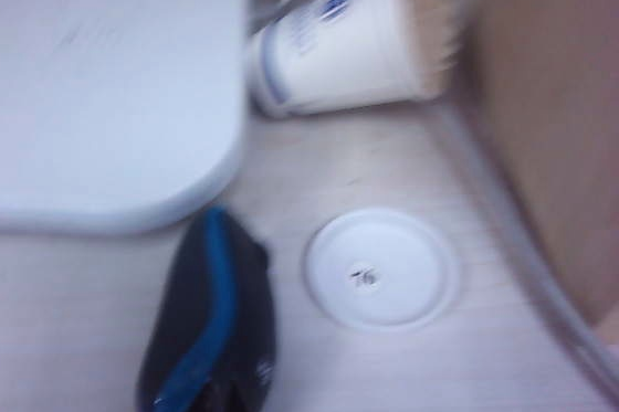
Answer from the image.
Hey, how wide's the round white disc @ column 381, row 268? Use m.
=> 0.074 metres wide.
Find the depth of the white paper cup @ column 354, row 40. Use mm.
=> Roughly 249 millimetres.
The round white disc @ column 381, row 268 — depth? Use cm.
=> That's 24.1 centimetres.
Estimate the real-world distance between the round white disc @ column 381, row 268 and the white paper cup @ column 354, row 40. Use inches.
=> ~4.4 inches
